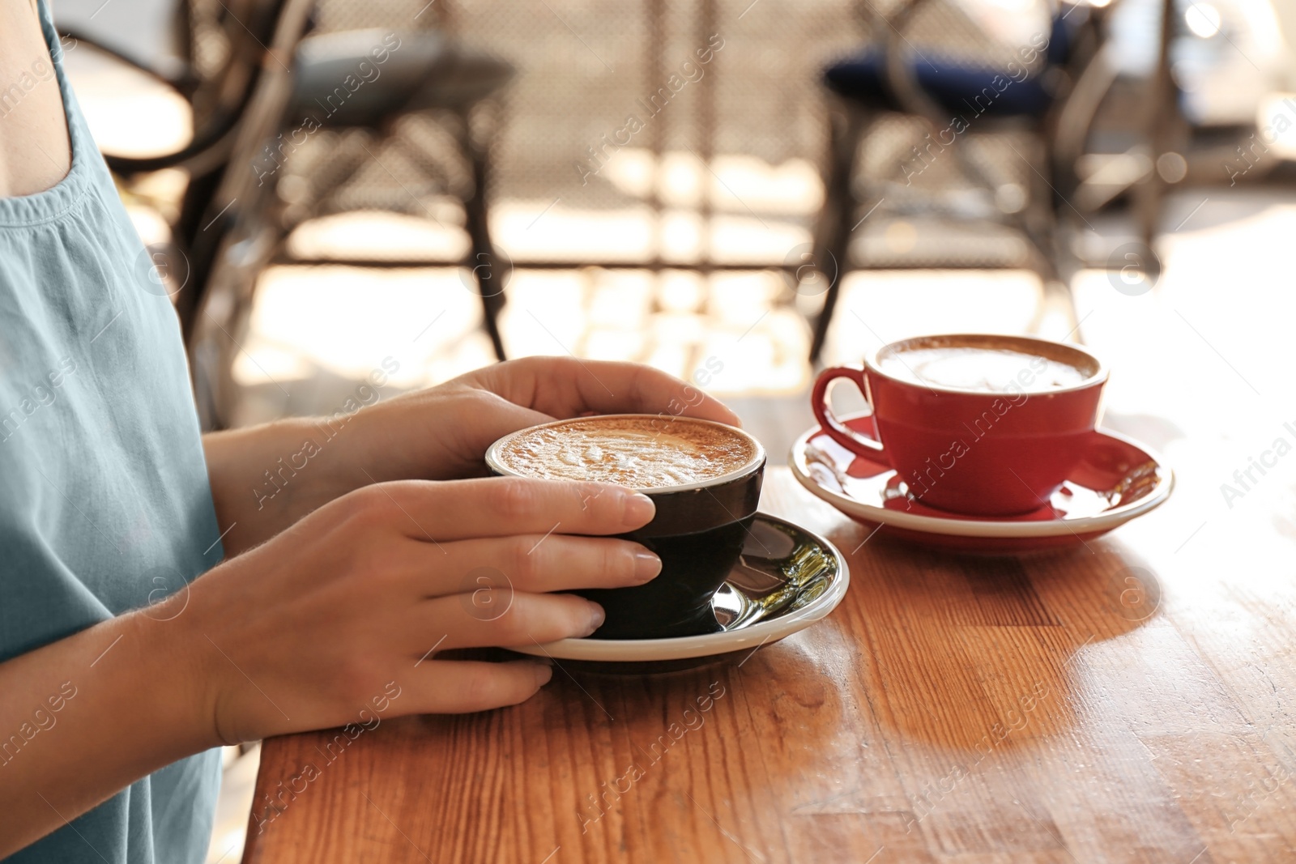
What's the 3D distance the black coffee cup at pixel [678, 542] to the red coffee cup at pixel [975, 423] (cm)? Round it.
16
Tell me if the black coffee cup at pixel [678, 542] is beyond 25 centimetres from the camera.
Yes
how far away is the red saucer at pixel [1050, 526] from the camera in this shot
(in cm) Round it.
69
